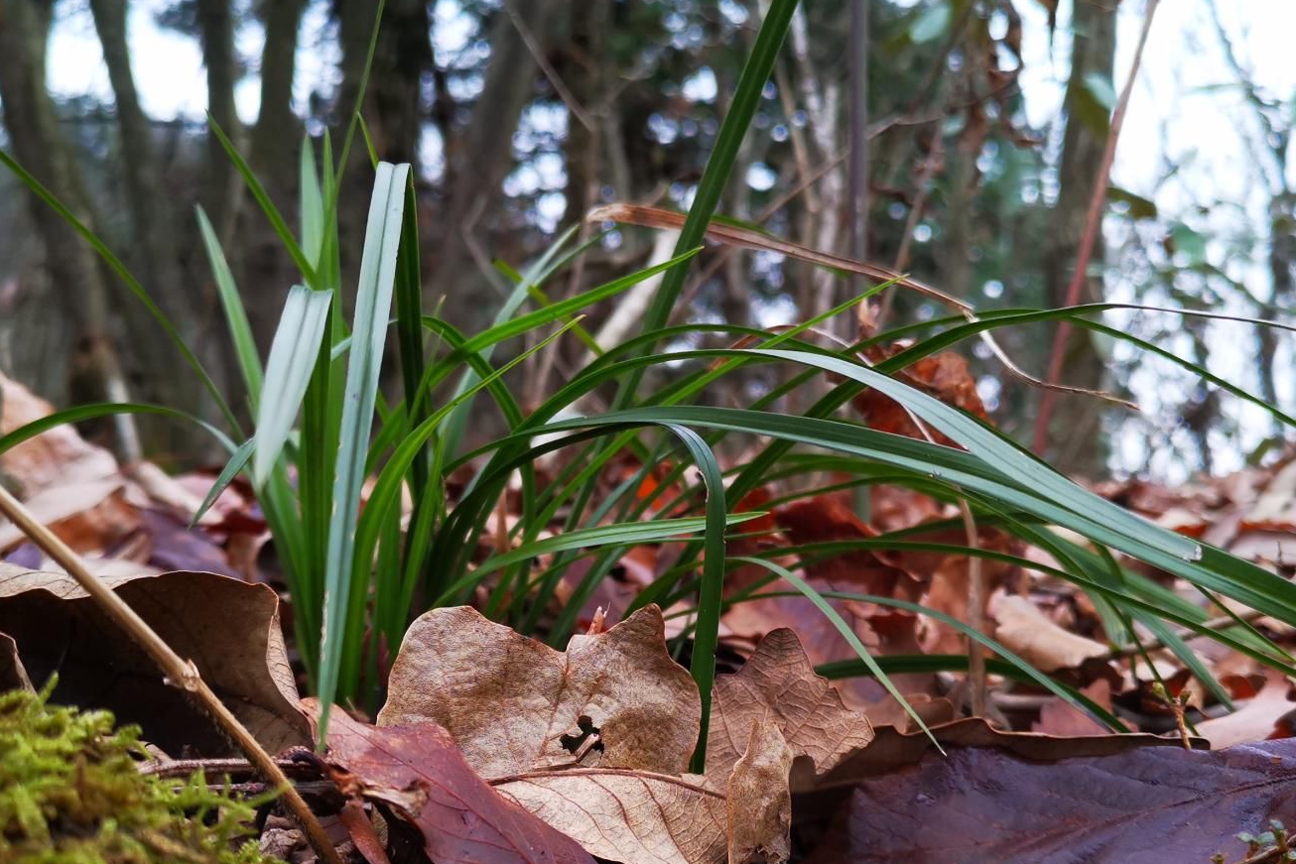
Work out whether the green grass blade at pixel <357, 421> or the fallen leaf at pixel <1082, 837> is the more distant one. fallen leaf
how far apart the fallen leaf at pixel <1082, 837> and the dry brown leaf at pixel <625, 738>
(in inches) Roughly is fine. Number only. 3
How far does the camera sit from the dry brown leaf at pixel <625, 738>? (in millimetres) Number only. 219
